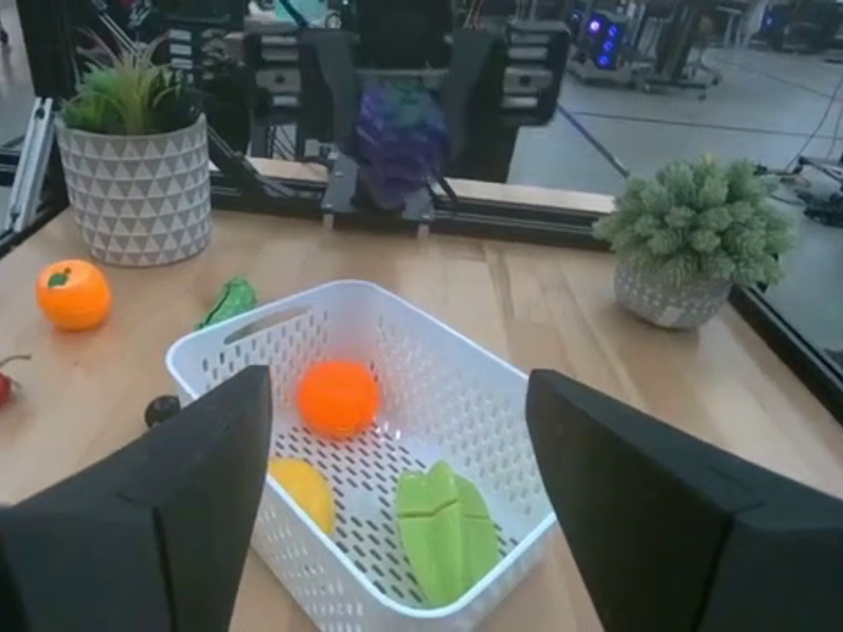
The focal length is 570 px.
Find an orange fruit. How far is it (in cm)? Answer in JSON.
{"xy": [341, 399], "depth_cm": 35.8}
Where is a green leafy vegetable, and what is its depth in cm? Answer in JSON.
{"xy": [446, 520], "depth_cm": 27.9}
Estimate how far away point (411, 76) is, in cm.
32.7
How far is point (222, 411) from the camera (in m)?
0.084
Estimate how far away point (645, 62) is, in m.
4.716
